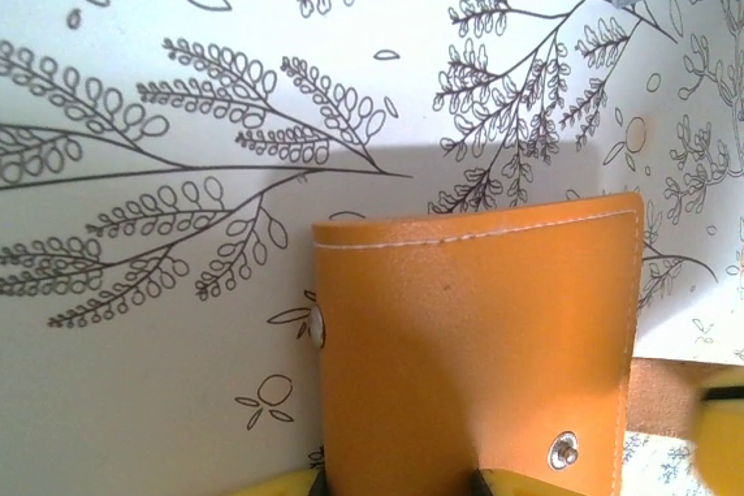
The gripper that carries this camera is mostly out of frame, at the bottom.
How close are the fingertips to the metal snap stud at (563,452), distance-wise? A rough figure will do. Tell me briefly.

roughly 0.04 m

